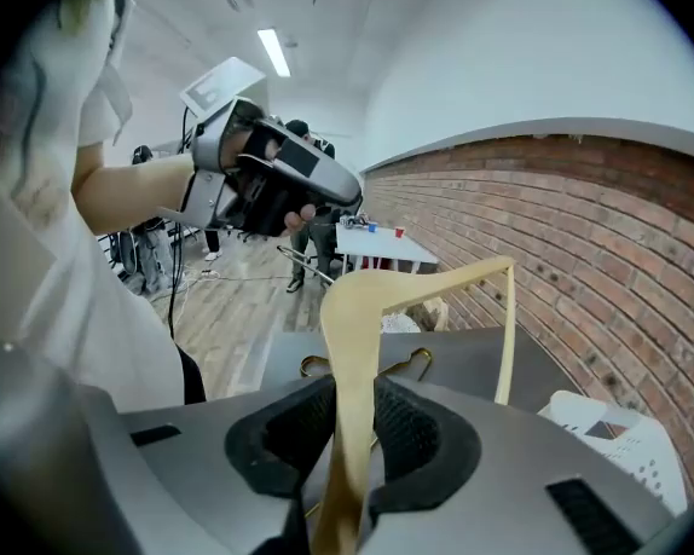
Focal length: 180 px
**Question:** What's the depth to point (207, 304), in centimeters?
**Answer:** 153.9 cm

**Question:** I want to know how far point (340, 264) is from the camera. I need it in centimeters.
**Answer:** 263.2 cm

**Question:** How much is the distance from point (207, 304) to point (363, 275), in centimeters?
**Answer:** 197.3 cm

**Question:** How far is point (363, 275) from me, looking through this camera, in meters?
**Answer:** 0.150 m

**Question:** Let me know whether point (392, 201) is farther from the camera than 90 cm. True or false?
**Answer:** true

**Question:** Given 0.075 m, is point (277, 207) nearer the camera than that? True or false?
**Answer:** false

